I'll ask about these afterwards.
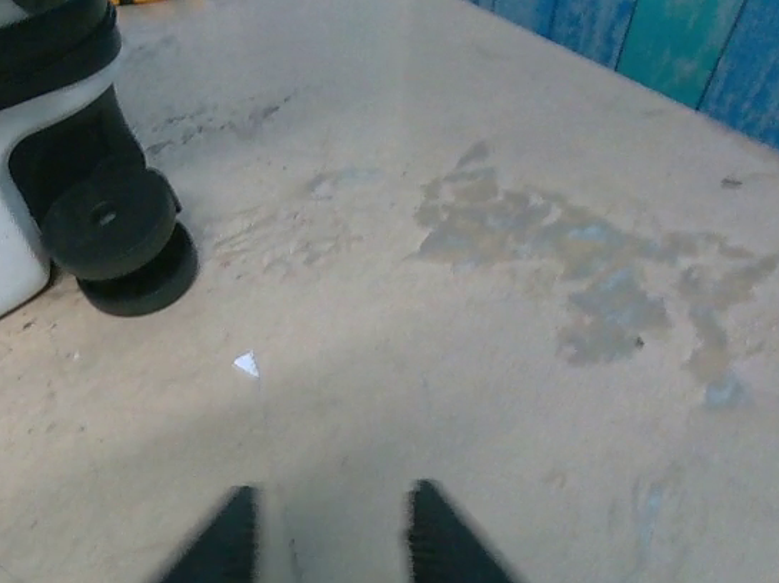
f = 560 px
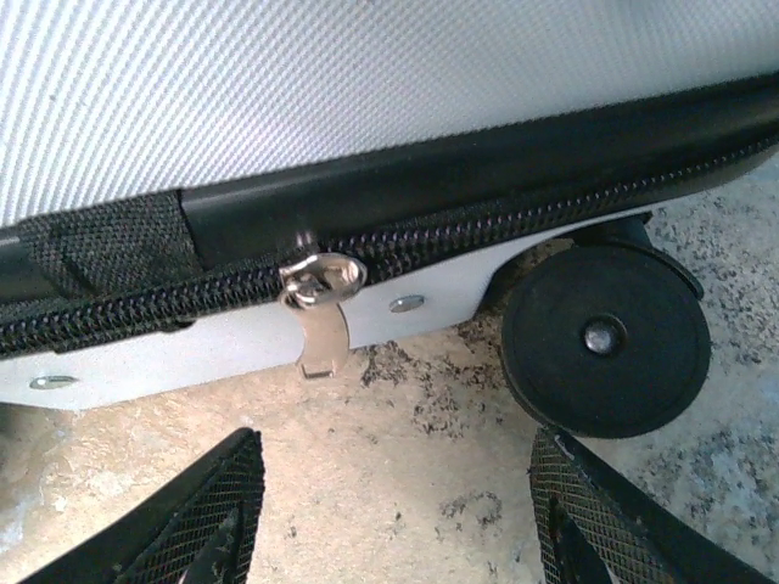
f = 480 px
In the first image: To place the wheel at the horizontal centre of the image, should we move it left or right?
Right
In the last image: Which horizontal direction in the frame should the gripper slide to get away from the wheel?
Left
